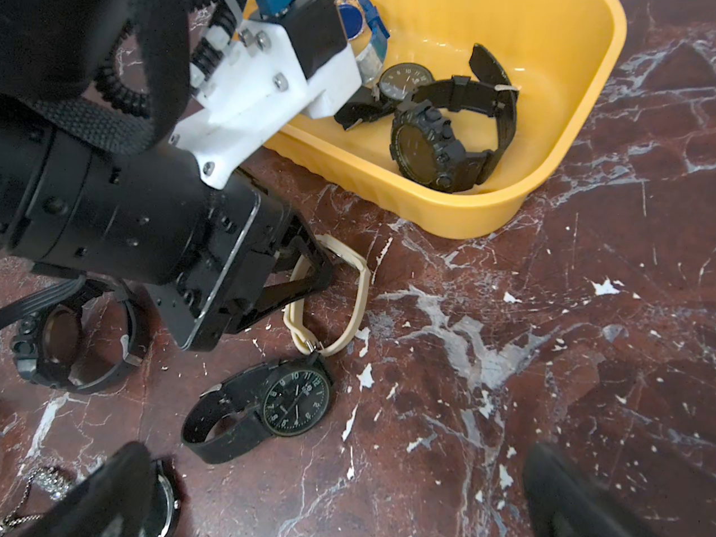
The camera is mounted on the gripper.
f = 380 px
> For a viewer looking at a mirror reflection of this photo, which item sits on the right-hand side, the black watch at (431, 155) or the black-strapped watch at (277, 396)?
the black-strapped watch
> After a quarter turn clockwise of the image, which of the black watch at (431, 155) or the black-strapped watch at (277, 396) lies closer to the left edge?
the black-strapped watch
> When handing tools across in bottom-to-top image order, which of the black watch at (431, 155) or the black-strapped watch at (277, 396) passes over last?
the black watch
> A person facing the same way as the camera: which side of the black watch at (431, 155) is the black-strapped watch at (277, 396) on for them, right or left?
left
